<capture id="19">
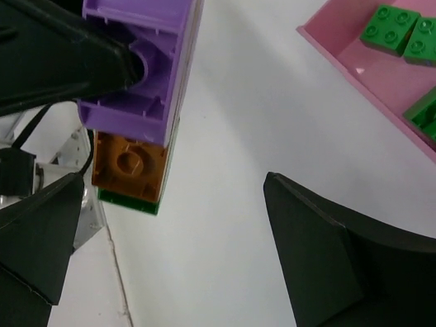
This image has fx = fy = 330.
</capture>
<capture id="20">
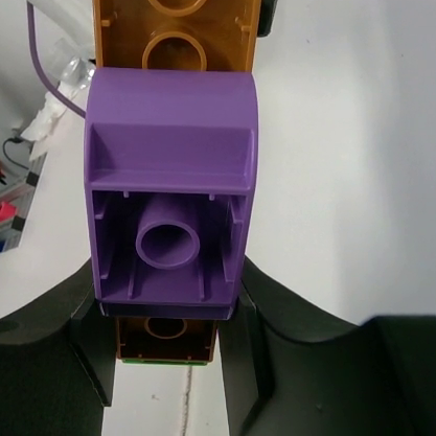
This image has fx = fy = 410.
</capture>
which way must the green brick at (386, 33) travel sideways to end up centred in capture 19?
left

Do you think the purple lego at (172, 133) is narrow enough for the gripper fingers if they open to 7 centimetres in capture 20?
yes

